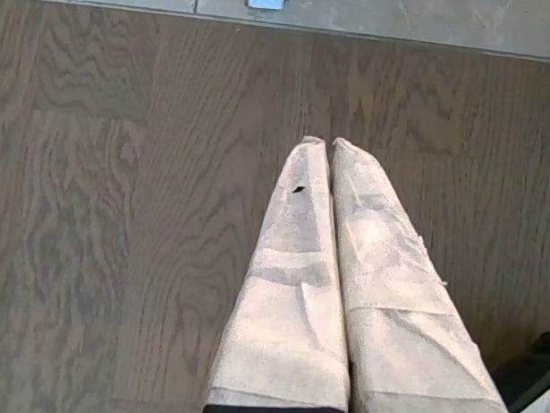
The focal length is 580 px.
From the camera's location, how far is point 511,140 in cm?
69.8

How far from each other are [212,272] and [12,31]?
367 mm

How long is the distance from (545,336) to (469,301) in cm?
9.1

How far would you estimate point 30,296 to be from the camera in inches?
25.60

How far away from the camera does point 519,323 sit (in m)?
0.68

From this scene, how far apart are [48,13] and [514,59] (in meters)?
0.56

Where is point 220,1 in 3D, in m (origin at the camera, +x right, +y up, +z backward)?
(-0.066, 0.246, -0.692)

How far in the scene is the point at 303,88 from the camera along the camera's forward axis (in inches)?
27.14

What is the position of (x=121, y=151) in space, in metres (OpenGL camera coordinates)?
(-0.178, 0.063, -0.670)

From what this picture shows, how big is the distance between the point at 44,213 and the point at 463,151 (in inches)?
19.43

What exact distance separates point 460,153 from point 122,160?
398mm

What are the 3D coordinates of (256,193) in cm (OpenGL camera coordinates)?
(-2.2, 1.4, -67.4)

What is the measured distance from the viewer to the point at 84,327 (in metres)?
0.65

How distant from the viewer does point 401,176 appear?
0.68m

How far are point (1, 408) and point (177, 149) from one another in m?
0.34

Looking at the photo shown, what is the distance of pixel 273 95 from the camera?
68.6cm

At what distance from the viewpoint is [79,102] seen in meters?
0.67

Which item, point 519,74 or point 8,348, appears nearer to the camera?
point 8,348

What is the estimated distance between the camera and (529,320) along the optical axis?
0.68 metres
